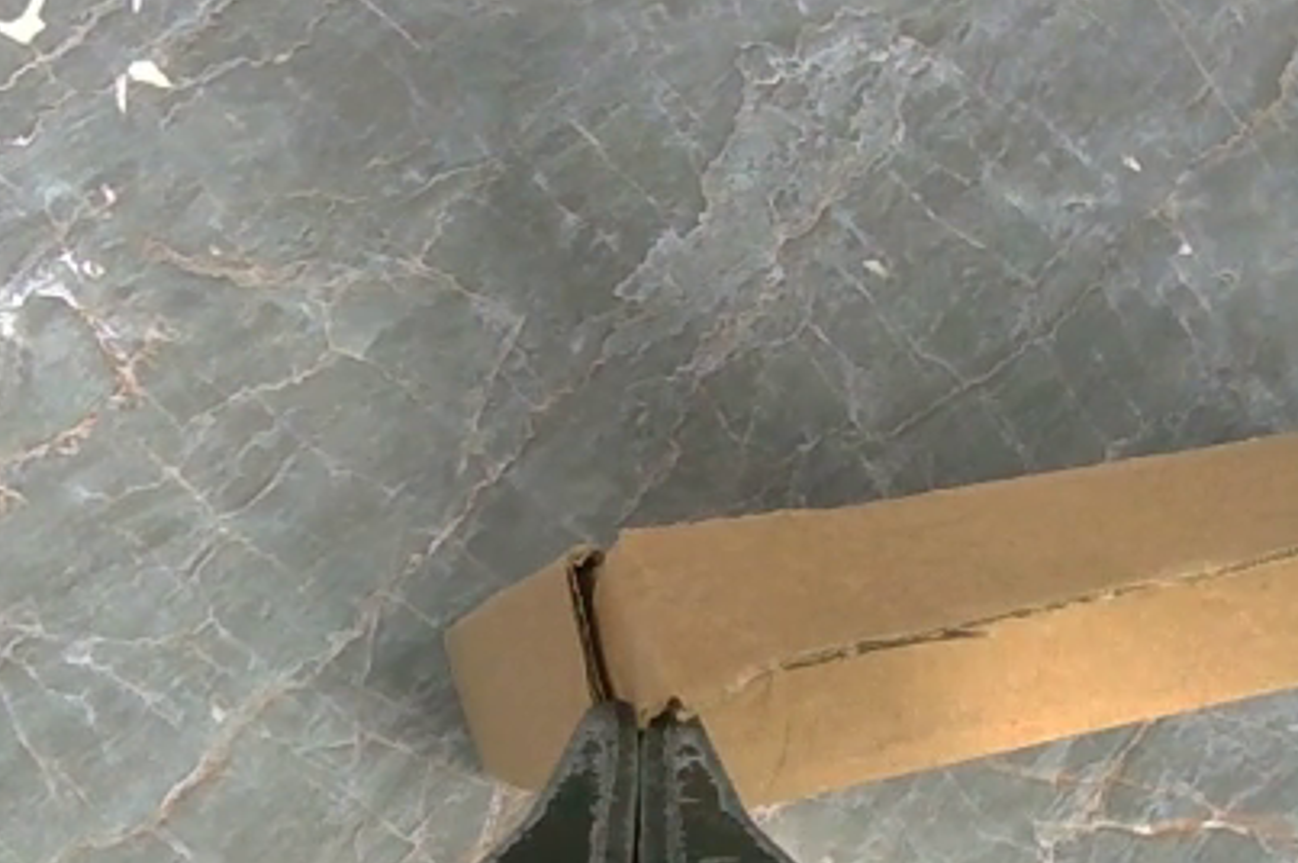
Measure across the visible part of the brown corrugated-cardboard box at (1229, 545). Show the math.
Physical size ≈ 3.1 cm
Edge pixels: (1215, 449), (1252, 694)
Size in the image = sqrt((1252 - 1215)^2 + (694 - 449)^2) = 248 px
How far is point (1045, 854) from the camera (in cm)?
30.4
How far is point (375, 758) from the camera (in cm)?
27.3
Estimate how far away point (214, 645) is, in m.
0.268
